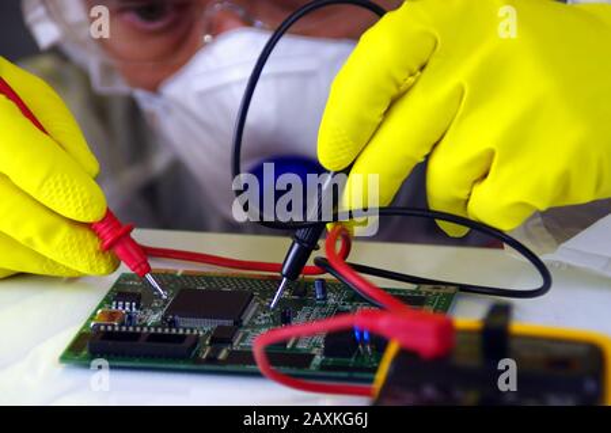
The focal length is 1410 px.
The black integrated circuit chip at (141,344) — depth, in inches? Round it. 20
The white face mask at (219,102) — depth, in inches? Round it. 29
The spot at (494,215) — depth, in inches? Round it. 21
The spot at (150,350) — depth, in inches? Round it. 20
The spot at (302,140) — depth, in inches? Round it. 28
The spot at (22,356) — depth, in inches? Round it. 21
